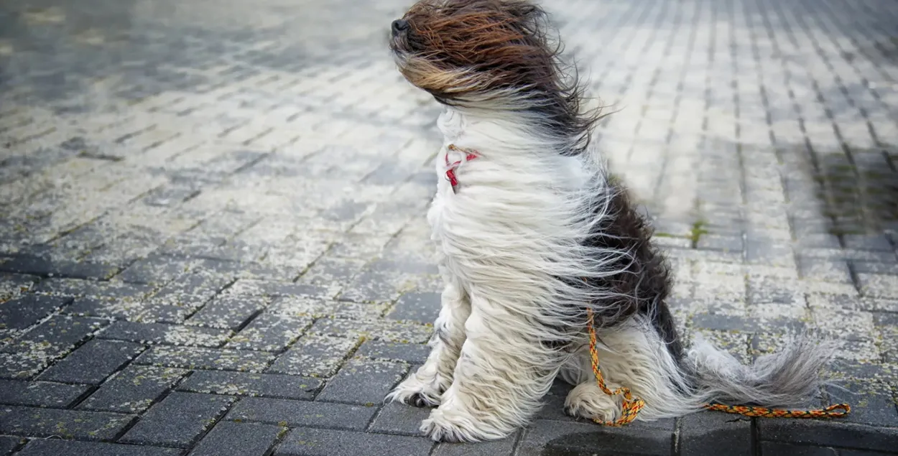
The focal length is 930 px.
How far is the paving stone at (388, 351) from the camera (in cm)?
360.2
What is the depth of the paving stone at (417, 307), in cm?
402.7
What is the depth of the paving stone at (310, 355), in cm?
354.9
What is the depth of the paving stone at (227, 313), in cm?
394.1
